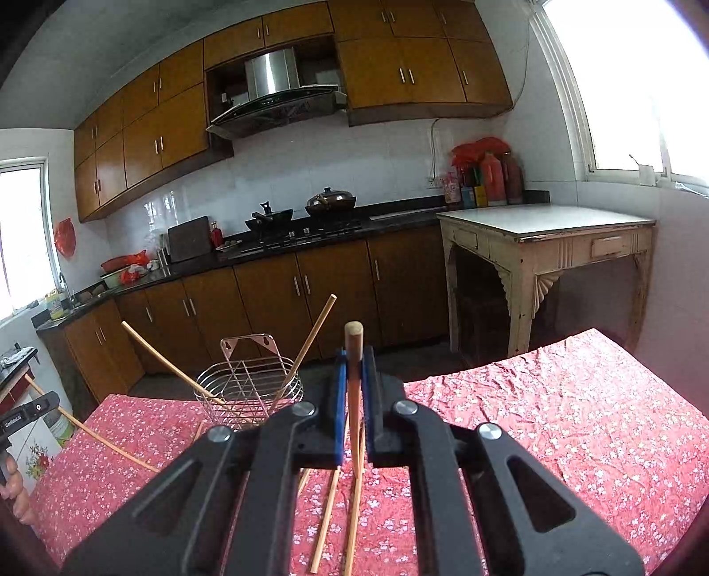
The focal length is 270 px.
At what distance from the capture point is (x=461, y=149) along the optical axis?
166.1 cm

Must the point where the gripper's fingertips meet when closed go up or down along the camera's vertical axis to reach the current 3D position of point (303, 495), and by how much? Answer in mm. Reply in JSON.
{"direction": "down", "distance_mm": 217}

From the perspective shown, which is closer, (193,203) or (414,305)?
(414,305)

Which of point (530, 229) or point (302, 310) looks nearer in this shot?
point (530, 229)

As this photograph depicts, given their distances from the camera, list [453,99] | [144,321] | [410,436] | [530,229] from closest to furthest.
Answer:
[410,436] → [530,229] → [453,99] → [144,321]

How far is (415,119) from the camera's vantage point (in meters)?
1.676

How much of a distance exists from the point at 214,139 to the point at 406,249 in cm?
142.9

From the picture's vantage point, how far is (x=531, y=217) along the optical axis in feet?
2.615

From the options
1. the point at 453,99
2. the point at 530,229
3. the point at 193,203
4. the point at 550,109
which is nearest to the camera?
the point at 530,229

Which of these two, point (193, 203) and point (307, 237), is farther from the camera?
point (193, 203)

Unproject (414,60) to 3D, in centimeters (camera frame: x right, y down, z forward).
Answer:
(38.1, -142.5, 121.5)

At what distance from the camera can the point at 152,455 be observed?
307 mm

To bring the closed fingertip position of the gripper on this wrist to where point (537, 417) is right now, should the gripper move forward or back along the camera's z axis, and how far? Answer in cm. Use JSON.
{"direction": "forward", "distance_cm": 16.5}

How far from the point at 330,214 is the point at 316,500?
1503 mm

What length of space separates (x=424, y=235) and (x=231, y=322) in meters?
1.220

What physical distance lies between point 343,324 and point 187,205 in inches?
62.54

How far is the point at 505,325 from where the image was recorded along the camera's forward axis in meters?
1.062

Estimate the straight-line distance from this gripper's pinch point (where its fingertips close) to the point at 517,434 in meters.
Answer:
0.314

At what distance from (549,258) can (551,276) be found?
0.187ft

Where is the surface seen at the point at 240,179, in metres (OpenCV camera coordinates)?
(-0.844, -0.818, 1.799)

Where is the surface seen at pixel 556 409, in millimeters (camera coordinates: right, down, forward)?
(302, 180, 292)

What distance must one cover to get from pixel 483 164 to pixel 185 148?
1932 mm

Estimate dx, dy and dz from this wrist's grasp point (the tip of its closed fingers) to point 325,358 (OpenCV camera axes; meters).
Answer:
(-0.173, 0.388, 1.491)

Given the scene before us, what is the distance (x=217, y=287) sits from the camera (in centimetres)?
145.1

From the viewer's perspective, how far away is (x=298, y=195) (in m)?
1.848

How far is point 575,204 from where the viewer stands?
106.0 cm

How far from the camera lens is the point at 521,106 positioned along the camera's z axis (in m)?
1.218
